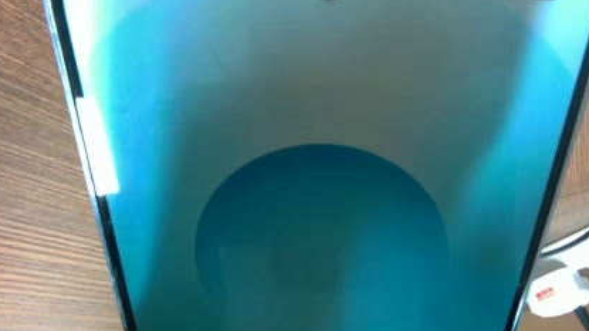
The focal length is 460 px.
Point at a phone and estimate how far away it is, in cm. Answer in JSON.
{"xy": [327, 98], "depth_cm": 6.1}
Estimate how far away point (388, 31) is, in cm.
5.7
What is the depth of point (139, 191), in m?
0.066
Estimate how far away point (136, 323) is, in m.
0.075
